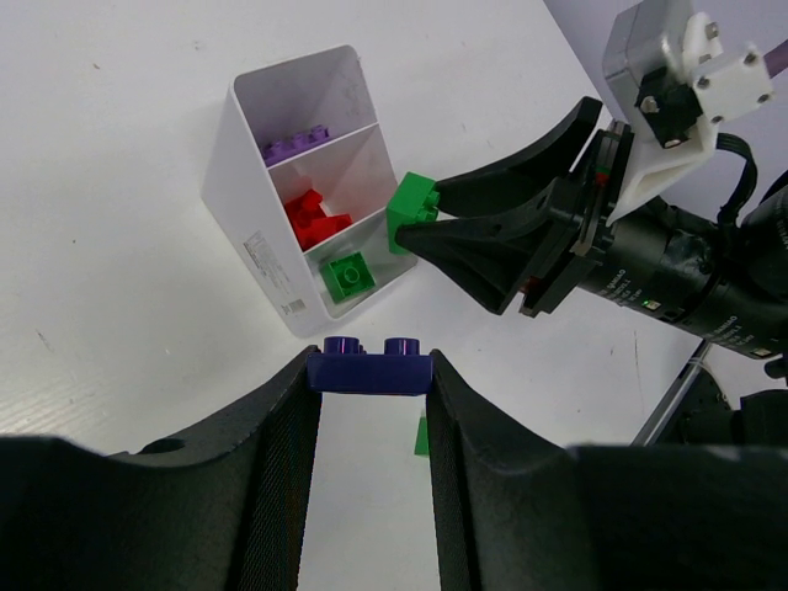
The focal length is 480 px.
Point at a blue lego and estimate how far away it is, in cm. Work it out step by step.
Location: (349, 369)
Edges: (307, 364), (432, 366)
Apparent span = sqrt((432 - 307)^2 + (366 - 364)^2) = 125 px
Actual span: about 3.2 cm
Depth = focal length * actual span / apparent span = 480 * 3.2 / 125 = 12.3 cm
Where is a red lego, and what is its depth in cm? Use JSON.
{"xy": [313, 227], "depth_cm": 36.1}
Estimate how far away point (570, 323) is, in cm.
53.7
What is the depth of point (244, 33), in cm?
42.7
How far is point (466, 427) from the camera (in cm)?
8.5
